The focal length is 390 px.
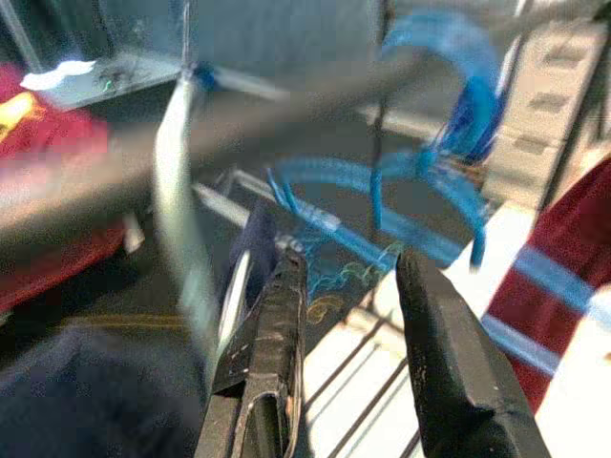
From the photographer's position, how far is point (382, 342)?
105.9 cm

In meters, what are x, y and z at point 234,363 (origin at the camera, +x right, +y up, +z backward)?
(-0.013, -0.024, -0.069)

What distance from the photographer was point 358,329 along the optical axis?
109.7 centimetres

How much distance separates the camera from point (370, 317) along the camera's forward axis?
112.4 cm

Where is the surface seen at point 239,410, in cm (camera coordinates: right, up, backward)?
(-1.1, -3.0, -6.3)

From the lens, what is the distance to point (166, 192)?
0.131 metres

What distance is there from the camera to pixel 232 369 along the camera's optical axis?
6.8cm

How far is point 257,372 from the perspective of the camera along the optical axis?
0.067m

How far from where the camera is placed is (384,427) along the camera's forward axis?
0.892m

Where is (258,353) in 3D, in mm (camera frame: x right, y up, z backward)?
(-9, -23, -70)

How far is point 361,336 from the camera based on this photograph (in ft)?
3.540

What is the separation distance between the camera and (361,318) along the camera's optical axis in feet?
3.681
